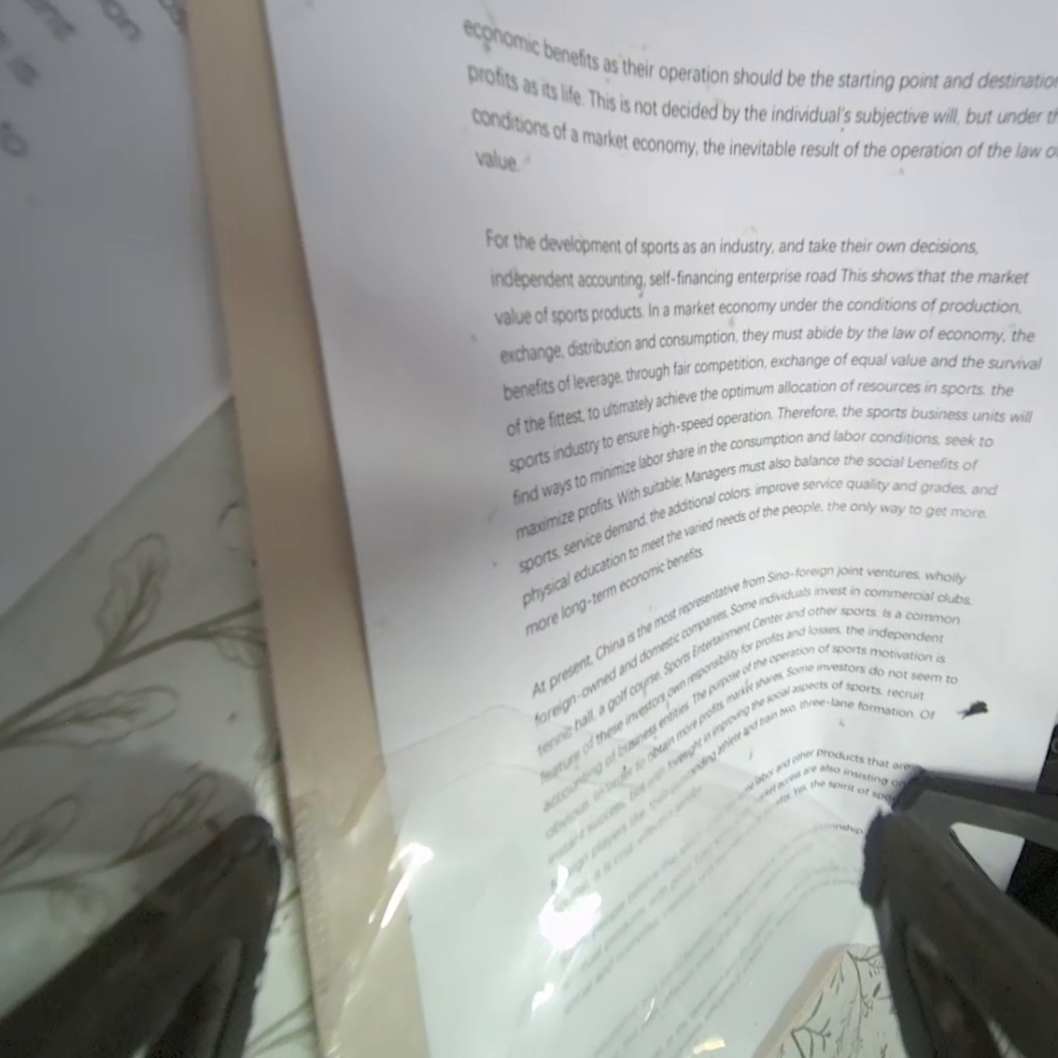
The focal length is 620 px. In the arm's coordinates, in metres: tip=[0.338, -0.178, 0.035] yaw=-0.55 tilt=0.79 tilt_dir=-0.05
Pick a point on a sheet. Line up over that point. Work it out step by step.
Sheet: at (756, 373)
Spot straight below the gripper: (459, 766)
Error right in the picture ≈ 0.085 m
Error up in the picture ≈ 0.071 m
Picture right, in the arm's axes = (cos(yaw), sin(yaw)) = (cos(-0.55), sin(-0.55)) = (0.853, -0.523)
Picture up, in the arm's axes = (-sin(yaw), cos(yaw)) = (0.523, 0.853)
Move = error right × picture right + error up × picture up = 0.085 × (0.853, -0.523) + 0.071 × (0.523, 0.853) = (0.110, 0.016) m
Target = tip + move = (0.338, -0.178) + (0.110, 0.016) = (0.448, -0.162) m
Distance to move = √(0.110² + 0.016²) = 0.111 m
Lined up to begin with (within 0.02 m)? 0.111 ≥ 0.02, so no
